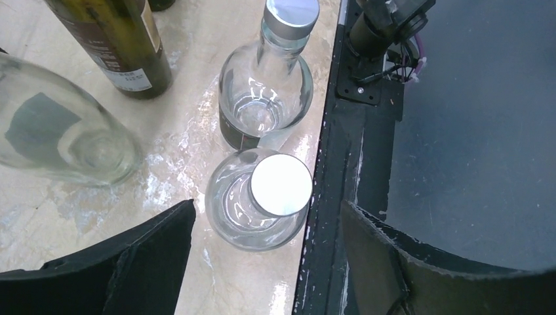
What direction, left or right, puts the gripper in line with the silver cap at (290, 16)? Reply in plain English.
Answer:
Easy: right.
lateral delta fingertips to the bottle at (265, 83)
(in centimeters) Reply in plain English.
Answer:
Should be 0.6 centimetres to the left.
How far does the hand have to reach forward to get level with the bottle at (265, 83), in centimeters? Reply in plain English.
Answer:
Looks like 12.8 centimetres.
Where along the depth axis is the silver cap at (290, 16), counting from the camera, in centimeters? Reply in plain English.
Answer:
Maybe 16.5 centimetres.
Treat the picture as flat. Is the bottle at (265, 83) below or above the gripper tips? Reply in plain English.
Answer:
In the picture, the bottle at (265, 83) is above the gripper tips.
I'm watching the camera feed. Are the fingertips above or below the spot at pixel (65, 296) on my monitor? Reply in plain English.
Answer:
In the photo, the fingertips are above the spot at pixel (65, 296).
